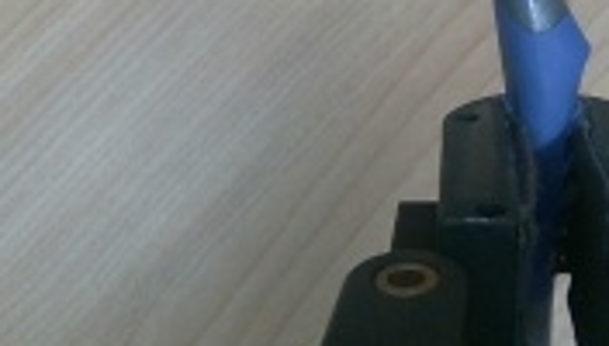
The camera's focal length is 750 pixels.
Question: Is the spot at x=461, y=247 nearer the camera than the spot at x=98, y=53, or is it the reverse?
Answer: spot at x=461, y=247

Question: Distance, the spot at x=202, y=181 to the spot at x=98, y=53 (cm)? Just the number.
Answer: 4.3

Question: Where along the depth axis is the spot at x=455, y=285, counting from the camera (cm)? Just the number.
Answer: 7.0

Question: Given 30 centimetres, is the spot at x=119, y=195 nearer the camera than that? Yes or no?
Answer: yes

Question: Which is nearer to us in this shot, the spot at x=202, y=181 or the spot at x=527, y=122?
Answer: spot at x=527, y=122

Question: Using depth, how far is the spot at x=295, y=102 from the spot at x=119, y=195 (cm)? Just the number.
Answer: 5.0

